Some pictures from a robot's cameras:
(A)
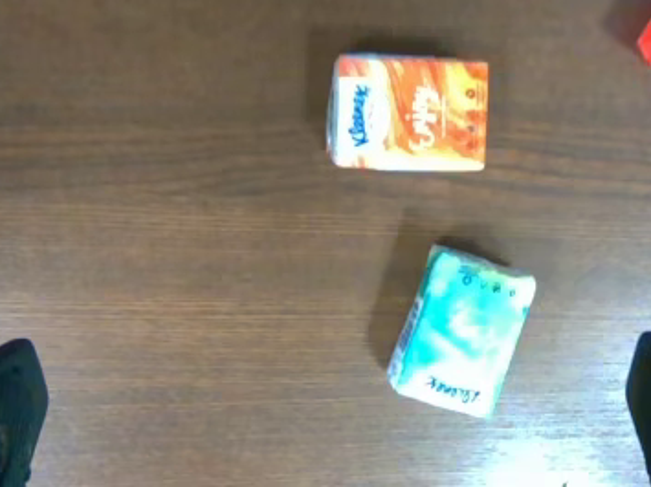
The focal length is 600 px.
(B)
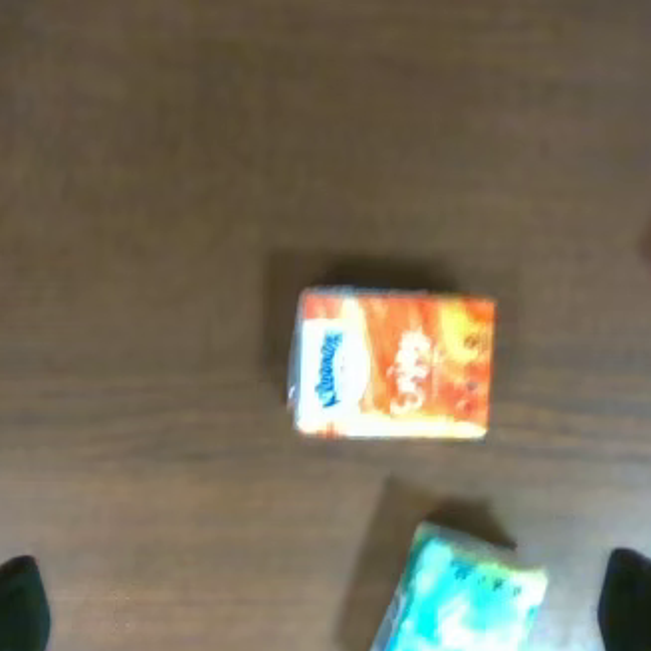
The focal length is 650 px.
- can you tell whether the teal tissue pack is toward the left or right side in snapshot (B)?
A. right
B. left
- A
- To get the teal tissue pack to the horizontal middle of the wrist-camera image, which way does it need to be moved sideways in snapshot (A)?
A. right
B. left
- B
